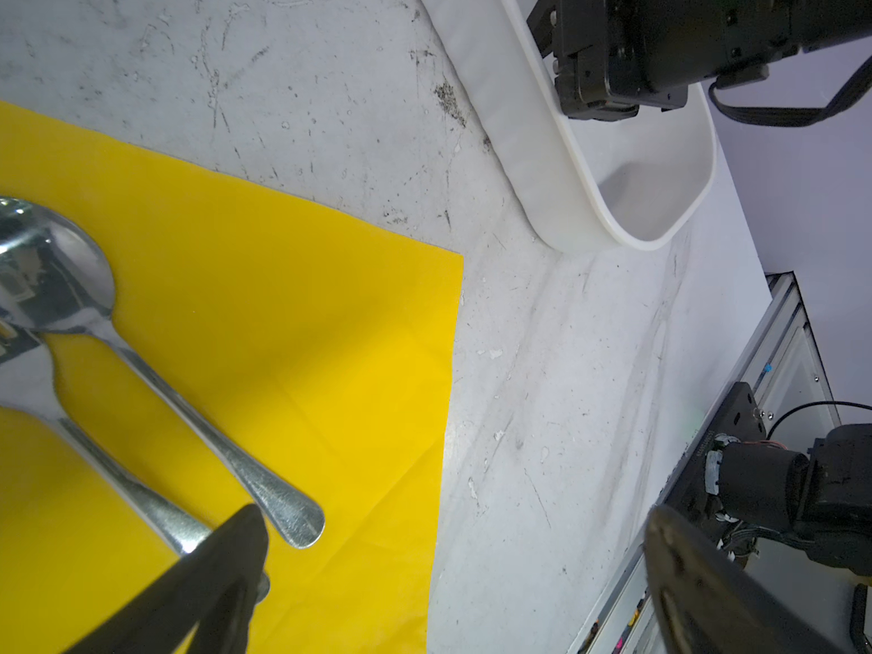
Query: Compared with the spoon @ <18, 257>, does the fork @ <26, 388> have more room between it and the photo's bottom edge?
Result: No
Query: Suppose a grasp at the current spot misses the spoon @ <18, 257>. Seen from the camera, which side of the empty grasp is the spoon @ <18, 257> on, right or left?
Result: Left
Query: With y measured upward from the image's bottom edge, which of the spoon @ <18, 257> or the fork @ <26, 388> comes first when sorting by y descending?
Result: The spoon
